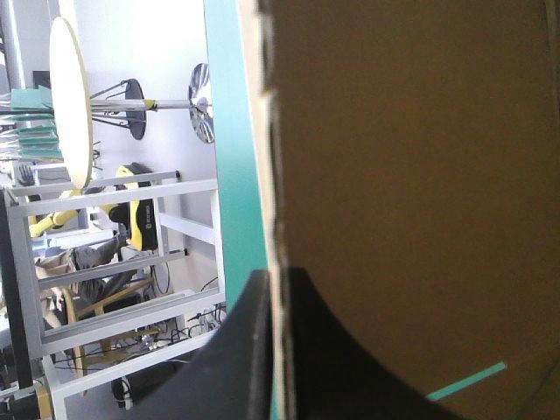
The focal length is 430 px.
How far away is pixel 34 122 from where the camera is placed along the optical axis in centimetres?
310.5

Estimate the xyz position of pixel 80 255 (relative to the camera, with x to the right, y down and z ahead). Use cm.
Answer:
(-177.5, 61.5, 395.7)

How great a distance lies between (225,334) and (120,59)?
12.413 feet

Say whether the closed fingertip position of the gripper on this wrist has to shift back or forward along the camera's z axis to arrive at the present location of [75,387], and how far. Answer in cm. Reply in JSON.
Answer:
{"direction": "forward", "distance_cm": 191.2}

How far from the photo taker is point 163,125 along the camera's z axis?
10.067ft

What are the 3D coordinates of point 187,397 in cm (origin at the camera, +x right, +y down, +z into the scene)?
(-1.3, 3.0, 6.3)

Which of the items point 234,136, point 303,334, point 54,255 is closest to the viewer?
point 303,334

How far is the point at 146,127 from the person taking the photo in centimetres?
335.9

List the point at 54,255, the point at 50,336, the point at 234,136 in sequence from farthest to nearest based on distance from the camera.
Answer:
1. the point at 54,255
2. the point at 50,336
3. the point at 234,136

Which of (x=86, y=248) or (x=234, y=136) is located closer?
(x=234, y=136)

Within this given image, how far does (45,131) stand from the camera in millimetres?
3135

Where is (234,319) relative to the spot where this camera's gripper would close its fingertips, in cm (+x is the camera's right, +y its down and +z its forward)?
(-1.0, -0.4, -3.1)

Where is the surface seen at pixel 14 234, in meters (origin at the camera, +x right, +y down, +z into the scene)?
(-1.060, 0.186, 1.770)

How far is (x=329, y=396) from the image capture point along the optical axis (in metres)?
0.063

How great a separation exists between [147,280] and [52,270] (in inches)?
31.69

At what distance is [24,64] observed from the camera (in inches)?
161.04

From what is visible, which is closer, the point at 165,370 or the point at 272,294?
the point at 272,294

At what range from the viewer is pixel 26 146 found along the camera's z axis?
10.286 feet

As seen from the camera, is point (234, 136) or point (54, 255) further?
point (54, 255)

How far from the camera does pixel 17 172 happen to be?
347.0cm

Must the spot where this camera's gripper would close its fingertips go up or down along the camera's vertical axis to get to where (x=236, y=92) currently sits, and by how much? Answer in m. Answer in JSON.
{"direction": "up", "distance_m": 0.151}

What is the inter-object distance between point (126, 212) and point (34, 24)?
2044mm

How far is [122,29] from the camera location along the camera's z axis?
338.6 centimetres

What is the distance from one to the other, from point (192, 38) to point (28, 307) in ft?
5.136

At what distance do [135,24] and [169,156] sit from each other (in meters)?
0.992

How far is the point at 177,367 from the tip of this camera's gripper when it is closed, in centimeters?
297.3

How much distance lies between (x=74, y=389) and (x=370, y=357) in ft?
7.726
